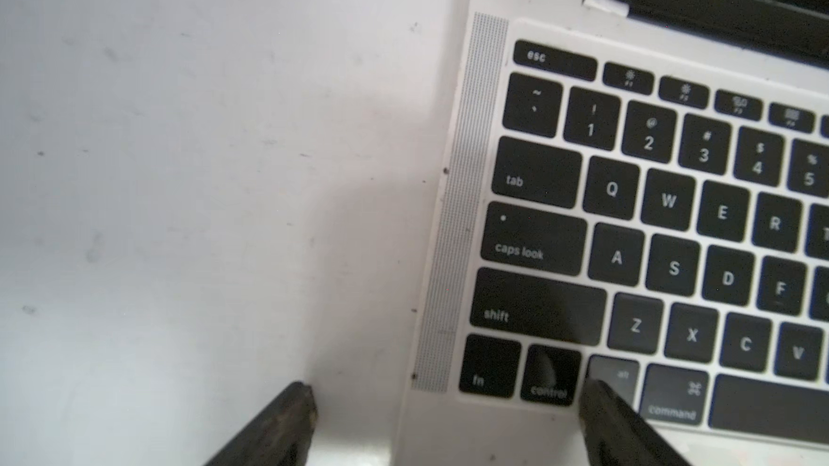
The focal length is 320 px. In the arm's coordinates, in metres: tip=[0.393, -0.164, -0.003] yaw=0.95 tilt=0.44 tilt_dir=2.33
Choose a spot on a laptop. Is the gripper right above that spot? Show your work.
Laptop: pixel (667, 241)
Going straight down, the gripper lands at: (447, 395)
Gap right in the image ~ 0.063 m
Gap up in the image ~ 0.043 m
Image right, in the arm's axes = (cos(yaw), sin(yaw)) = (cos(0.95), sin(0.95)) = (0.582, 0.813)
Image up, in the arm's axes = (-sin(yaw), cos(yaw)) = (-0.813, 0.582)
Move = gap right * image right + gap up * image up = 0.063 * (0.582, 0.813) + 0.043 * (-0.813, 0.582) = (0.002, 0.076) m
Target = tip + move = (0.393, -0.164) + (0.002, 0.076) = (0.395, -0.088) m
Length of the move = sqrt(0.002**2 + 0.076**2) = 0.076 m
Lined up (within 0.02 m)? 0.076 >= 0.02, so no
